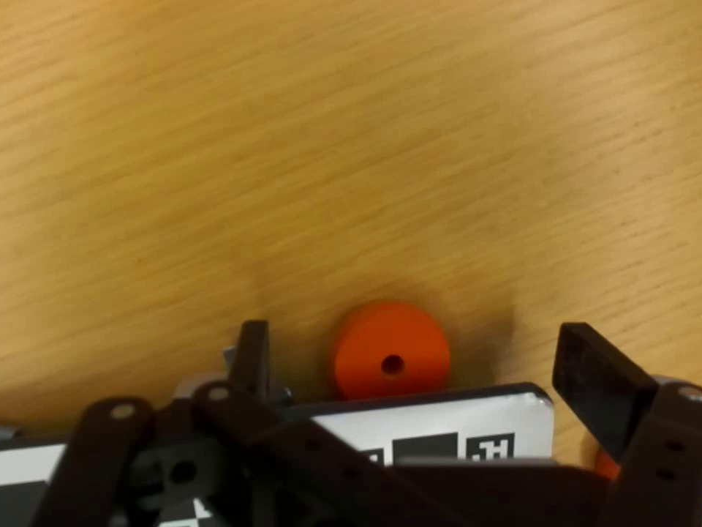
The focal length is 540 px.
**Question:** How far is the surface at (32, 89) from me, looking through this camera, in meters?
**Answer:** about 0.140 m

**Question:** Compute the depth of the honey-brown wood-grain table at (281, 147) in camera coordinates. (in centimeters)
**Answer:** about 15.4 cm

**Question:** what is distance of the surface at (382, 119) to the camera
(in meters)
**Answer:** about 0.157 m

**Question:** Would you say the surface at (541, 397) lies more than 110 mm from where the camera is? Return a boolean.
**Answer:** true

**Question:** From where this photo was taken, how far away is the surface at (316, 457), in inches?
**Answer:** about 3.4 in

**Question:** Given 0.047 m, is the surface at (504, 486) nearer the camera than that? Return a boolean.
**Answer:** false

